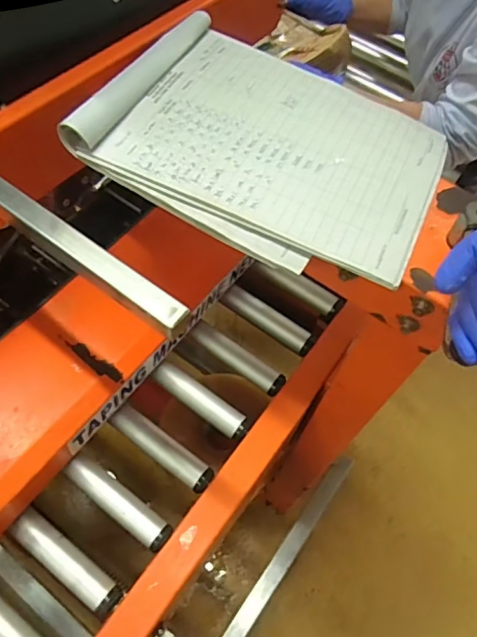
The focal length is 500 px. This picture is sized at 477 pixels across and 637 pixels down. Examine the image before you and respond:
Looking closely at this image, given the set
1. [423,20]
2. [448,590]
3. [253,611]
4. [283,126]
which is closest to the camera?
[283,126]

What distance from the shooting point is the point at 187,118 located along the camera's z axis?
0.443 meters

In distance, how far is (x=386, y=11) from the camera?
2.991 feet

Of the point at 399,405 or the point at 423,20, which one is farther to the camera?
the point at 399,405

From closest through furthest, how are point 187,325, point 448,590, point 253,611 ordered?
1. point 187,325
2. point 253,611
3. point 448,590

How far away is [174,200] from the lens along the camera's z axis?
1.319ft

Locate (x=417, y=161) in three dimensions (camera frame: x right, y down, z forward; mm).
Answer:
(160, -140, 448)

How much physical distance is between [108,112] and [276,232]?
0.180m

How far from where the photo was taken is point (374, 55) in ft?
3.462

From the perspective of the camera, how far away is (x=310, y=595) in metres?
1.245

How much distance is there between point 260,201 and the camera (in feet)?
1.331

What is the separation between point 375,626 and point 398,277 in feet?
3.931

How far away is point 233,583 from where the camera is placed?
1.270m

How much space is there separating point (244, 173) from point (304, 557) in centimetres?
114.2

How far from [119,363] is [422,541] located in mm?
1132

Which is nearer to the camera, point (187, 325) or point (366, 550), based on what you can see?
point (187, 325)

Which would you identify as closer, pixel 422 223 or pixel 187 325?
pixel 422 223

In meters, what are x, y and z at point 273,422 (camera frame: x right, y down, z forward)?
(0.041, 0.123, 0.594)

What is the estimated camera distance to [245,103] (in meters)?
0.462

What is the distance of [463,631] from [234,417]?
3.491 feet

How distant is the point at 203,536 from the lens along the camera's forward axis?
0.537 m

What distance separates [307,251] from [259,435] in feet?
0.905

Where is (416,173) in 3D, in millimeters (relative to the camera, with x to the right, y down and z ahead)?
(157, -127, 440)
